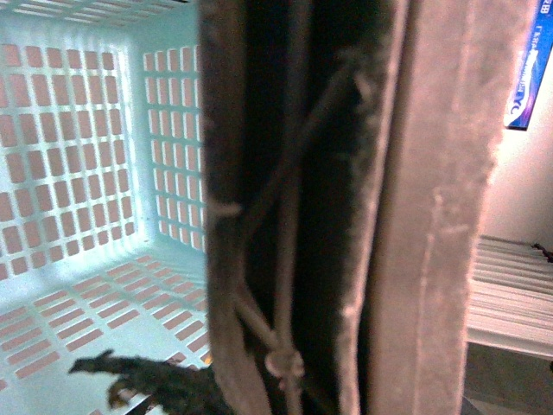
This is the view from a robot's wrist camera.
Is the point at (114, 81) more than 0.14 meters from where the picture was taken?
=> yes
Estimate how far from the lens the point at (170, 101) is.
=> The point at (170, 101) is at a depth of 0.297 meters.
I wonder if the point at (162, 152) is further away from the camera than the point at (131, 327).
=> yes
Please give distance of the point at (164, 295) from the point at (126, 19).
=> The distance from the point at (164, 295) to the point at (126, 19) is 0.222 meters.
